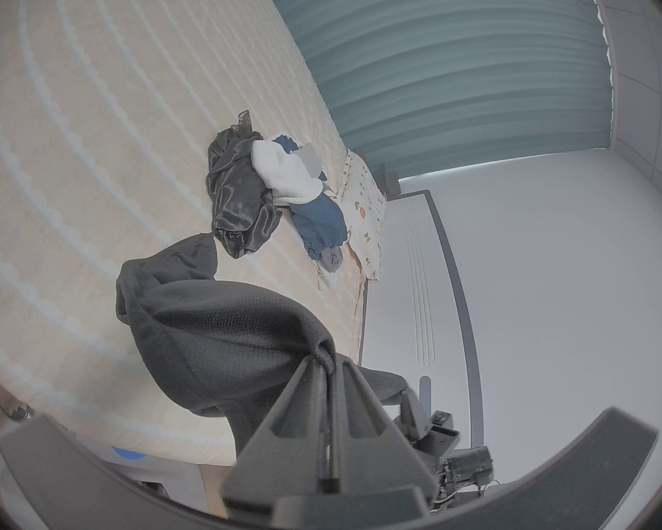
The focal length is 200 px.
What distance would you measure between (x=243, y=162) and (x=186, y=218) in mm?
146

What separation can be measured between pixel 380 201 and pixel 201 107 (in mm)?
1124

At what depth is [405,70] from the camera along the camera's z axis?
0.959 metres

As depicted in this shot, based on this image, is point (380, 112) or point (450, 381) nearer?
point (450, 381)

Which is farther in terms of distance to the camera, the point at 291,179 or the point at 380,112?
the point at 380,112

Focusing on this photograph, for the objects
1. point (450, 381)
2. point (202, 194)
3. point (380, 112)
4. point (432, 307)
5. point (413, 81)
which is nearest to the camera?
point (202, 194)

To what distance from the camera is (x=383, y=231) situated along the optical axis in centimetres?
119.0

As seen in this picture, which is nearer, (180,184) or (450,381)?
(180,184)

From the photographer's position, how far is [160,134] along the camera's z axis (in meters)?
0.210

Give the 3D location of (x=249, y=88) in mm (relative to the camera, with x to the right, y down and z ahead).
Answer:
(-210, -453, 396)

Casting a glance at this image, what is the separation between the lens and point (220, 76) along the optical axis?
0.306 metres

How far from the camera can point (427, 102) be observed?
1090 millimetres

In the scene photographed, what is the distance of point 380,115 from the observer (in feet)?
4.094

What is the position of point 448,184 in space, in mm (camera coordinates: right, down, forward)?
(850, -564, 1289)

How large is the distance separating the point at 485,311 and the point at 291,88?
1.143 metres

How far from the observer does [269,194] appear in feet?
1.256

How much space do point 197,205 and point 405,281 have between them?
86.2 centimetres

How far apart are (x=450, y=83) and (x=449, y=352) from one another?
158.8cm

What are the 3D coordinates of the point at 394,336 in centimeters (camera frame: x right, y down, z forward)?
(25.1, 28.7, 78.0)

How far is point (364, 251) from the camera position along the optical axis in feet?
3.007

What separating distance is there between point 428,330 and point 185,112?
3.109 ft

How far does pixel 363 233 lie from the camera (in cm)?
87.7

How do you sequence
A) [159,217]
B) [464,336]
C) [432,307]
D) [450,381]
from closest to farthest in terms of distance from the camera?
[159,217]
[450,381]
[464,336]
[432,307]
